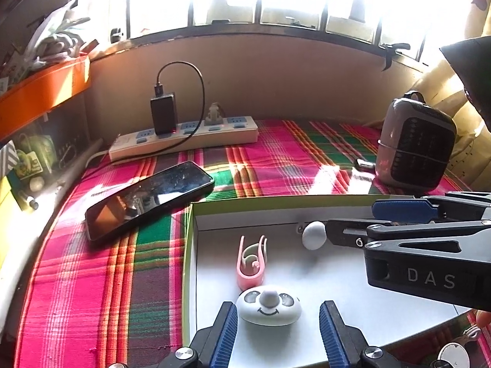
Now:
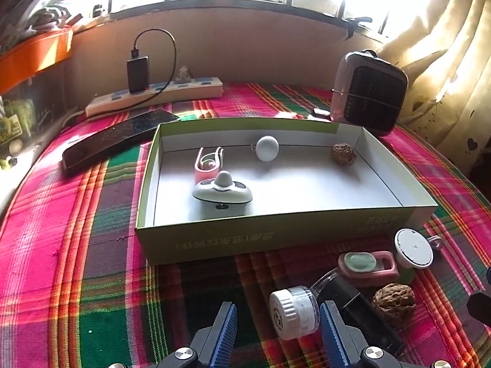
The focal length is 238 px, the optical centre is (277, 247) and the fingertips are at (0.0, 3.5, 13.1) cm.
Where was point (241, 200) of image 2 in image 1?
[289, 322]
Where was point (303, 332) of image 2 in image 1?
out of view
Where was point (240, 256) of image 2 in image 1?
out of view
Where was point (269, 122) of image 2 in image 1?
[315, 199]
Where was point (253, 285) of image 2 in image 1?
out of view
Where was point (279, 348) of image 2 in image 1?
out of view
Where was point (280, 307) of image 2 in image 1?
out of view
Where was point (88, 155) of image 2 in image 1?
[114, 226]
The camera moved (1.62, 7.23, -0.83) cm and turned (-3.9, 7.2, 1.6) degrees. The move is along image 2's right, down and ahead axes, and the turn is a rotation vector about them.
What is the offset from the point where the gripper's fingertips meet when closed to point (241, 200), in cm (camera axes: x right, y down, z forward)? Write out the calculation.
Same point in image 1: (289, 322)
Lens distortion: small
Corrected for the turn = (289, 322) rotated by (3.9, -7.2, -1.6) degrees = (261, 305)
Disparity in y = 305 - 200 = 105 px
Pixels from centre = 305 - 247 = 58 px
Depth = (focal length × move down - pixels from centre × move ahead) / disparity = (238 × 7.23 - 58 × (-0.83)) / 105 = (1720.74 - (-48.14)) / 105 = 1768.88 / 105 = 16.8 cm
Right of the camera = (x - centre x) × depth / focal length = (241 - 277) × 16.8 / 238 = -2.5 cm
Down from the camera = (y - centre y) × depth / focal length = (200 - 247) × 16.8 / 238 = -3.3 cm
From the fingertips = (right, down, depth) - fingertips = (-2.5, -3.3, 16.8) - (0.0, 3.5, 13.1) = (-2.5, -6.8, 3.7) cm
Is that point where the fingertips would close? no
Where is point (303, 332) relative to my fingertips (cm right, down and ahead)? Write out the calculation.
Same point in image 1: out of view, so can't triangulate
Estimated depth ≈ 11.4 cm
Right of the camera ≈ 1.3 cm
Down from the camera ≈ 4.3 cm
From the fingertips = (right, down, depth) - fingertips = (1.3, 4.3, 11.4) - (0.0, 3.5, 13.1) = (1.3, 0.8, -1.7) cm
Is that point where the fingertips would close? yes
